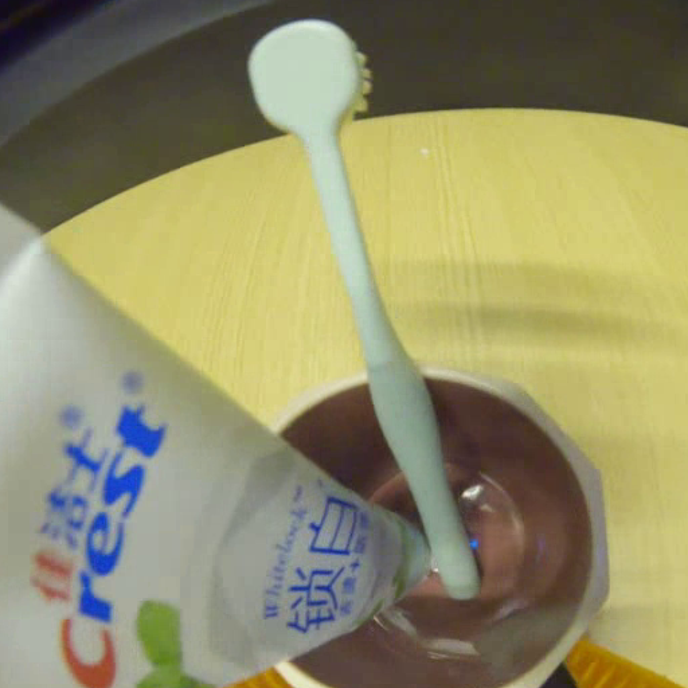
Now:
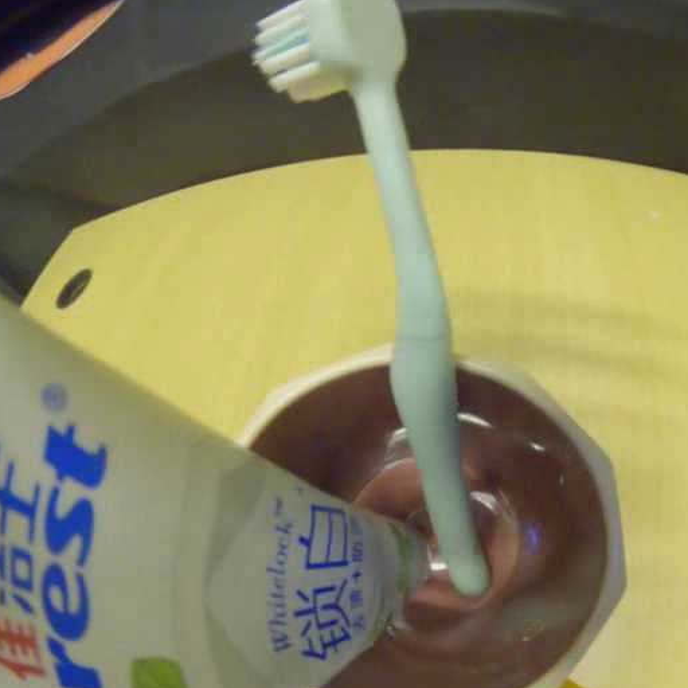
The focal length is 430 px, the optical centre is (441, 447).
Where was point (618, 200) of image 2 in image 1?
[396, 149]
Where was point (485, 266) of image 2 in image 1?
[243, 251]
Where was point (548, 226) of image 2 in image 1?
[312, 194]
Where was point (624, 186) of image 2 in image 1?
[408, 134]
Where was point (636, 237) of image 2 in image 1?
[407, 179]
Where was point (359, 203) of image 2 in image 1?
[155, 222]
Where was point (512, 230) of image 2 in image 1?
[276, 209]
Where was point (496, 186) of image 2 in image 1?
[272, 170]
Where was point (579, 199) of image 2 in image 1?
[352, 159]
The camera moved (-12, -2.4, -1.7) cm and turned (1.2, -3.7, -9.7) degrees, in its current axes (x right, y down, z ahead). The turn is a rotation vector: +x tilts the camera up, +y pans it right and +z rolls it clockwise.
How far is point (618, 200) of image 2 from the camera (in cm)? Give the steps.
In image 1: (396, 149)
Lens distortion: too large to triangulate
Depth ≈ 27.7 cm
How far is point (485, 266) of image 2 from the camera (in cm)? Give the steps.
In image 1: (243, 251)
Lens distortion: too large to triangulate
Depth ≈ 26.7 cm
